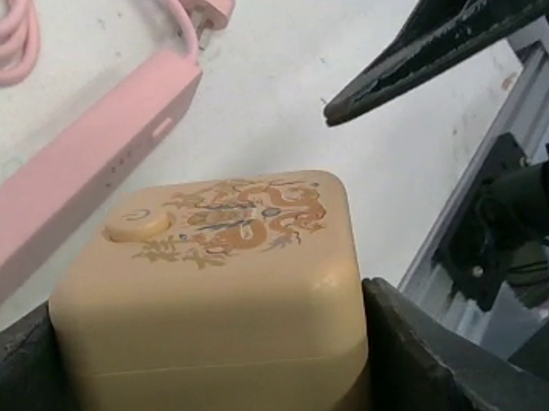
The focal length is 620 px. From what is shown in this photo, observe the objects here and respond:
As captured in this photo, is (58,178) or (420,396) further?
(58,178)

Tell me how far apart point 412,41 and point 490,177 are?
1.490 ft

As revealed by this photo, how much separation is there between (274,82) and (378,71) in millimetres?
305

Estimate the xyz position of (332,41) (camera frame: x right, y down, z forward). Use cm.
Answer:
(4.7, -13.2, 49.2)

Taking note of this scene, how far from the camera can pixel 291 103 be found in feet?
1.448

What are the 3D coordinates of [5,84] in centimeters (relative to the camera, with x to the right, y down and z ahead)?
(-13.7, -6.2, 30.6)

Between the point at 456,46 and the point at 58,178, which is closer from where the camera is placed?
the point at 456,46

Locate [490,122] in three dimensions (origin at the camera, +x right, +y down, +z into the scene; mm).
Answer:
(219, -85, 622)

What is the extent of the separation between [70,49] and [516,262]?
1.370 feet

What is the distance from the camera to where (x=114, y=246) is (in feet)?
0.387

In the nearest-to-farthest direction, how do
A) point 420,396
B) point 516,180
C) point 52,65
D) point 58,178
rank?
point 420,396
point 58,178
point 52,65
point 516,180

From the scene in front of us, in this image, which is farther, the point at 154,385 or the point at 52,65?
the point at 52,65

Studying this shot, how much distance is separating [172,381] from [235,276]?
0.90 inches

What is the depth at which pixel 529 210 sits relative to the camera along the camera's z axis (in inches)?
20.11

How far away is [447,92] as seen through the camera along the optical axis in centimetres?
58.5

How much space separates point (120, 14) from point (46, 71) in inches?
2.60

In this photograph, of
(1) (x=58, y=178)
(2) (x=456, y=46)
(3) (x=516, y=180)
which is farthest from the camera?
(3) (x=516, y=180)

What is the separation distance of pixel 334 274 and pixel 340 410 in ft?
0.083

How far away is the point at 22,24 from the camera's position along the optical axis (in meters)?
0.312

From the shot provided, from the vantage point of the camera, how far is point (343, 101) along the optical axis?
0.141 meters

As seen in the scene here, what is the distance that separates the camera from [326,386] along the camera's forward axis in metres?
0.107

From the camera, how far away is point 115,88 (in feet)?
0.995

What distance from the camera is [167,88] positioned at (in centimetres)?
31.5
